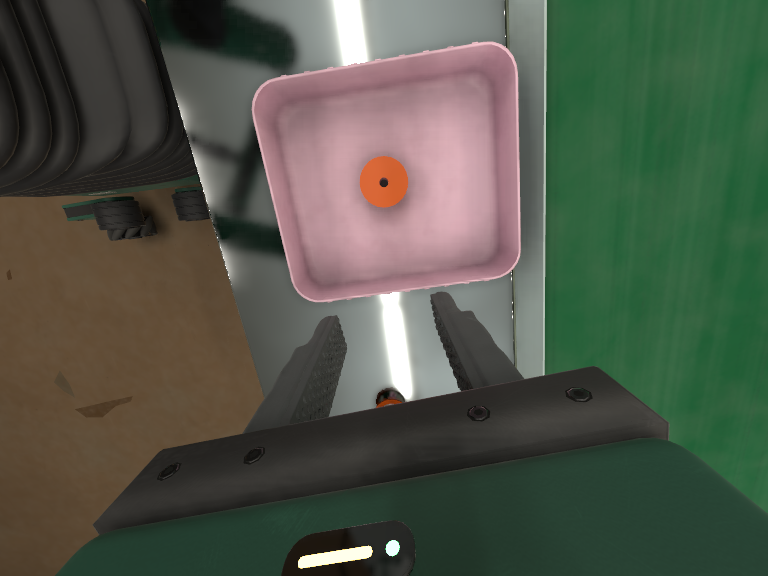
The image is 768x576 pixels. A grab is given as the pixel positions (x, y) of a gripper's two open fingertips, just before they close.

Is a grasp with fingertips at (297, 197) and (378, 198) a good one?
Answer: No

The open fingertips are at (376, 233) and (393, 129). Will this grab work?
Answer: Yes

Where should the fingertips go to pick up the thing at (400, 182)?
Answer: [[350, 193], [419, 173]]

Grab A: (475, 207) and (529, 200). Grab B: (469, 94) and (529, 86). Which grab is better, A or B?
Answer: A

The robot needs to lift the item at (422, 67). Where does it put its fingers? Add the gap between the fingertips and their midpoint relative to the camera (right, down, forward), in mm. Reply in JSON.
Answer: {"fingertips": [[393, 47], [393, 107]], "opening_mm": 36, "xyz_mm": [7, -149, 213]}

